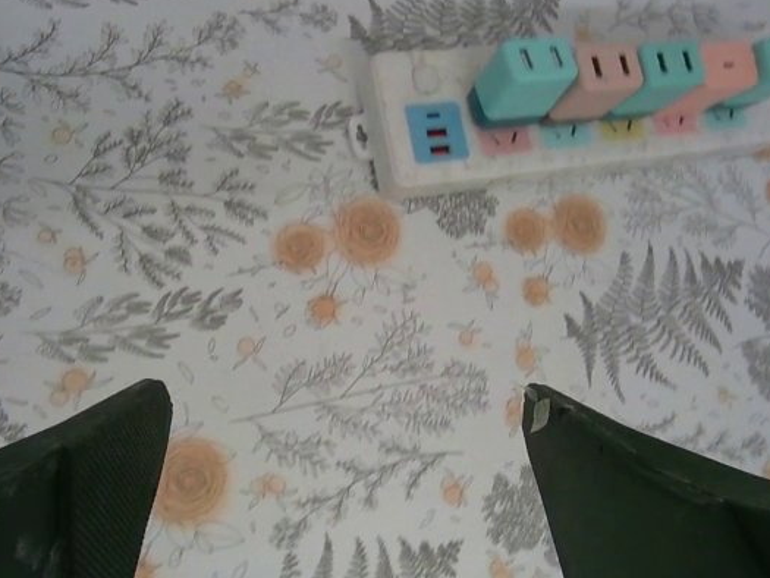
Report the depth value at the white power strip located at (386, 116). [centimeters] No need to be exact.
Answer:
32 cm
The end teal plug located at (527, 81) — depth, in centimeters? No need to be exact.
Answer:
29 cm
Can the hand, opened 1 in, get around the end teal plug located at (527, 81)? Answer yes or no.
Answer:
no
